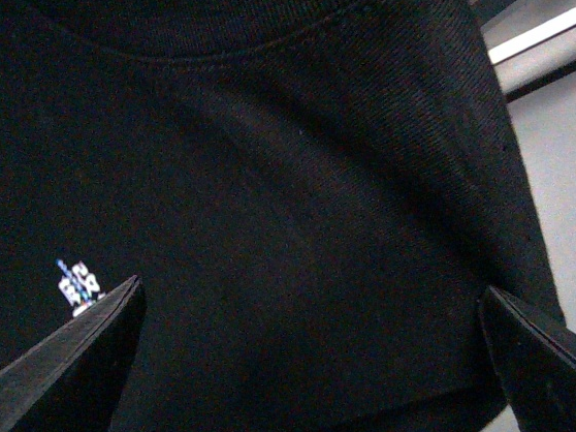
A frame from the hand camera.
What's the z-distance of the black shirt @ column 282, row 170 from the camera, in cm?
10.3
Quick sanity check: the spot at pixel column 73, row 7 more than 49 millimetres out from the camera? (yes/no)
yes
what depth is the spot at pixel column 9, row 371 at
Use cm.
6.4
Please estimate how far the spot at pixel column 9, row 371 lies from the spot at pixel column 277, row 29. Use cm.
7.6
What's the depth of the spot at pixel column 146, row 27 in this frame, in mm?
96
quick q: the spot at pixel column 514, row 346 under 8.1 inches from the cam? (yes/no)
yes
